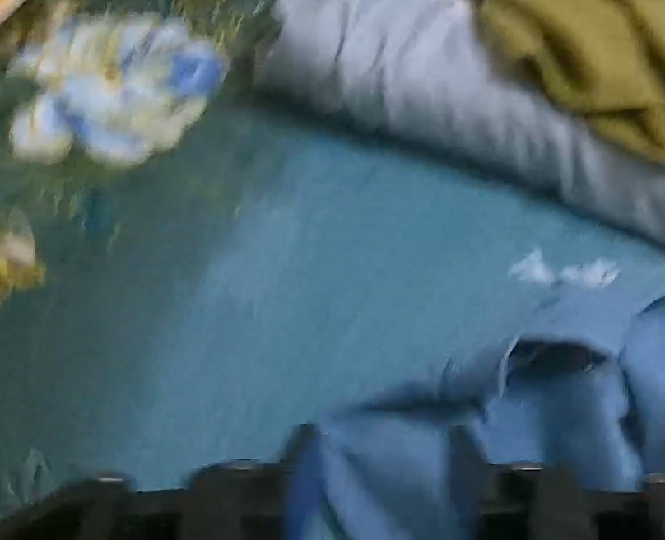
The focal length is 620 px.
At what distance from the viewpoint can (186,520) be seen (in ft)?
0.270

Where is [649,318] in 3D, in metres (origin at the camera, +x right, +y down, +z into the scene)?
(0.217, 0.033, 0.383)

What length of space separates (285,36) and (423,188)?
6.05 inches

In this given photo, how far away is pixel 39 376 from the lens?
1.083 ft

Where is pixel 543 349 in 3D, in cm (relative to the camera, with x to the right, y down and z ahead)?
(12.5, 4.7, 34.9)

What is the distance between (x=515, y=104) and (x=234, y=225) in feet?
0.721

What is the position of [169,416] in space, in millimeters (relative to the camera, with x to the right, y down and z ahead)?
(-92, 80, 328)

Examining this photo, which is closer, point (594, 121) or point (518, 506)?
point (518, 506)

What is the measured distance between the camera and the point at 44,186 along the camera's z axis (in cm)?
41.2

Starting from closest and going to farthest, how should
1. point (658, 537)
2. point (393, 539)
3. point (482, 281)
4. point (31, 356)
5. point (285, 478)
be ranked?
1. point (658, 537)
2. point (285, 478)
3. point (393, 539)
4. point (31, 356)
5. point (482, 281)

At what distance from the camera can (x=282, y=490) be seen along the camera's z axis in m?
0.094

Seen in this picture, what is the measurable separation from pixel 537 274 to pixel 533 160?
0.087m

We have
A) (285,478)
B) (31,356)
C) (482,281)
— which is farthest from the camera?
(482,281)

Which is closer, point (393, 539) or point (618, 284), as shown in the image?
point (393, 539)

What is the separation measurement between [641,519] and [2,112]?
51.6 centimetres

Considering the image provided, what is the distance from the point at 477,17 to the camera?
482 millimetres

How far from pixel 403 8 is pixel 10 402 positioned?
0.411 metres

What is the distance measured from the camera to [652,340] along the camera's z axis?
369mm

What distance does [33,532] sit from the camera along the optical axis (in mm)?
80

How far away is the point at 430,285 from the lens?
0.405 metres

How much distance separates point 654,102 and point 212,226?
13.42 inches

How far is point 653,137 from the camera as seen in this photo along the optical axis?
16.27 inches

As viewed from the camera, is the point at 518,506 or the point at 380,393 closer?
the point at 518,506
